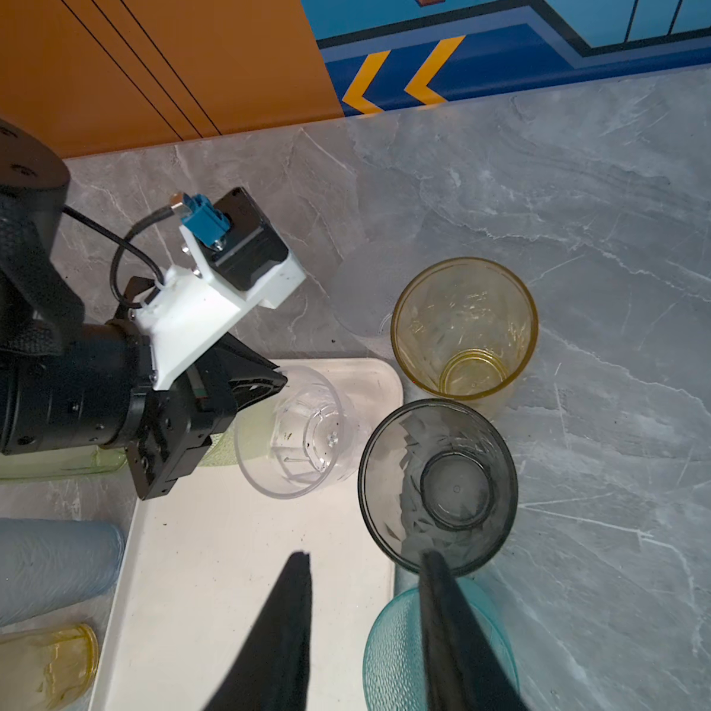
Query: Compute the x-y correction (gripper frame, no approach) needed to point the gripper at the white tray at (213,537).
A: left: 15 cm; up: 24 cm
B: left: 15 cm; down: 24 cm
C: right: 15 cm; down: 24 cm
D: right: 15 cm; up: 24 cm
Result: B: left: 15 cm; down: 24 cm
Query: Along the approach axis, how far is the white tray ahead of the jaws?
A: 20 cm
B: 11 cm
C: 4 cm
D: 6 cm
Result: A: 20 cm
